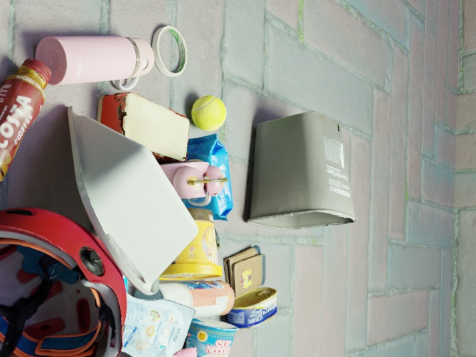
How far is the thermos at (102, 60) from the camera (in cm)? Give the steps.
Opposite edges: (35, 58), (154, 58)
Physical size across the line of sight ≈ 17.9 cm
Size in the image = 154 − 35 = 119 px
Focal length ≈ 610 px
Depth = focal length × physical size ÷ size in the image = 610 × 17.9 ÷ 119 = 91.8 cm
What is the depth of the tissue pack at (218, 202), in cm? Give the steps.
Opposite edges: (217, 137), (212, 216)
Physical size across the line of sight ≈ 14.4 cm
Size in the image = √((217 − 212)² + (216 − 137)²) = 79 px
Depth = focal length × physical size ÷ size in the image = 610 × 14.4 ÷ 79 = 111.2 cm
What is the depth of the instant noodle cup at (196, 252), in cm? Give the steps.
Opposite edges: (191, 207), (191, 280)
Physical size across the line of sight ≈ 12.5 cm
Size in the image = 280 − 207 = 73 px
Depth = focal length × physical size ÷ size in the image = 610 × 12.5 ÷ 73 = 104.5 cm
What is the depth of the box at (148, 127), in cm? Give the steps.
Opposite edges: (98, 102), (187, 147)
Physical size across the line of sight ≈ 16.2 cm
Size in the image = √((187 − 98)² + (147 − 102)²) = 100 px
Depth = focal length × physical size ÷ size in the image = 610 × 16.2 ÷ 100 = 98.8 cm
